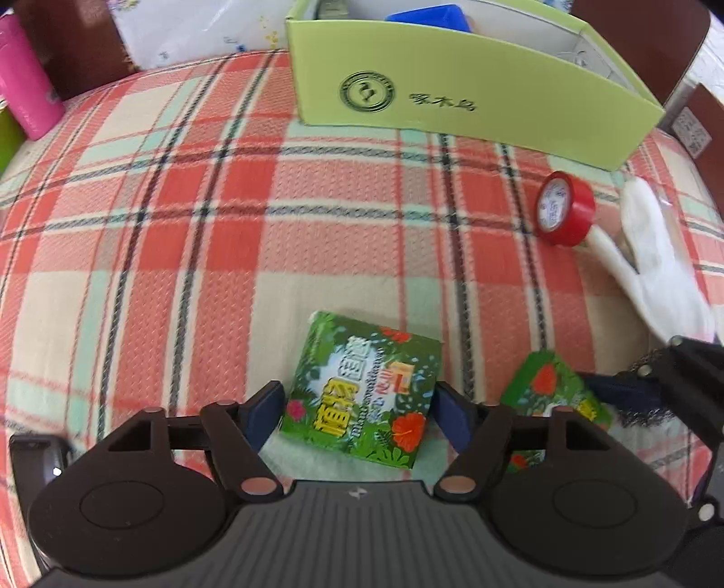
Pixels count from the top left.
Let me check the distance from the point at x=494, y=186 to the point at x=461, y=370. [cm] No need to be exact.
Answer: Somewhere around 13 cm.
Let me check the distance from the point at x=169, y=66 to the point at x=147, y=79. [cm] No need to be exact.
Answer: Somewhere around 3 cm.
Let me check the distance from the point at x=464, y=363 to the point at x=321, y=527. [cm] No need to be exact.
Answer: Somewhere around 13 cm.
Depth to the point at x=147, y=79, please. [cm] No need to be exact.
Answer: I'd estimate 25 cm.
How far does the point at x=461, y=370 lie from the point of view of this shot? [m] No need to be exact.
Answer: About 0.16 m from the camera.
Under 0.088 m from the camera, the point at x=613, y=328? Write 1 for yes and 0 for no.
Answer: 0
